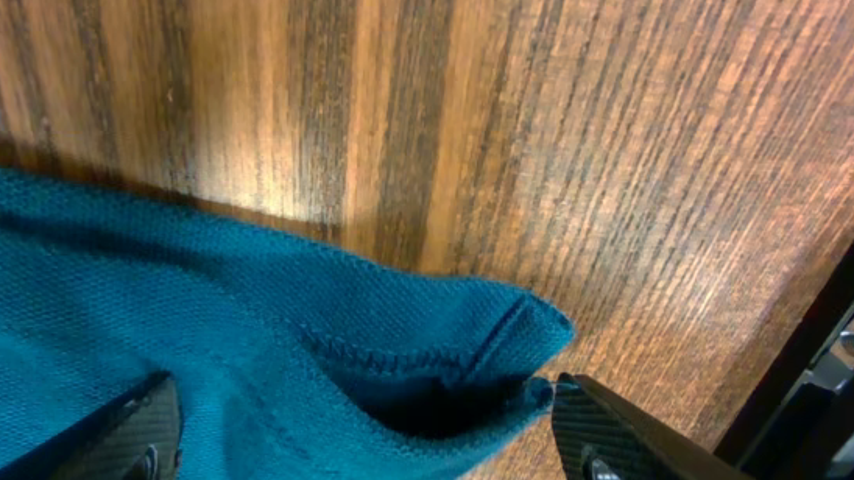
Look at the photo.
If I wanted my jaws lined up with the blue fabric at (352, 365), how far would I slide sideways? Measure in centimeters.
left 0.4 cm
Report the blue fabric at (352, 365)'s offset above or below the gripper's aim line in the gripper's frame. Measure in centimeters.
up 0.6 cm
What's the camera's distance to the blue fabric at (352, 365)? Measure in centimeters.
9.3 cm
